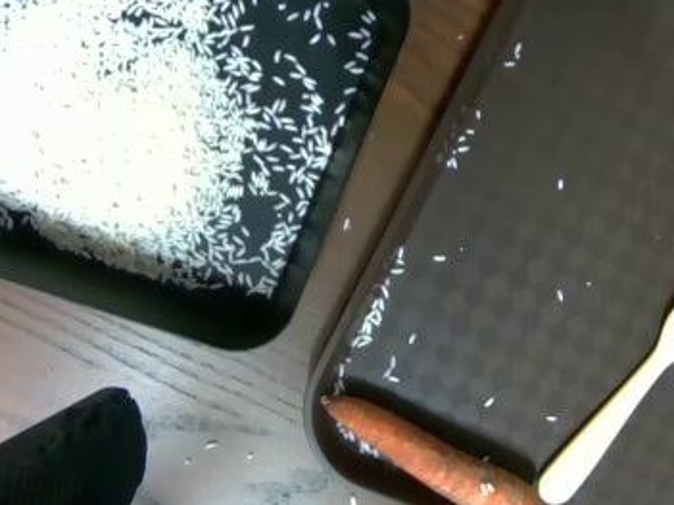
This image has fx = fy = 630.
<question>what depth is the orange carrot stick at</question>
<answer>32.4 cm</answer>
<question>If the end effector should aim straight at the orange carrot stick, what in-plane move is needed?</question>
<answer>2.4 cm right / 20.5 cm down</answer>
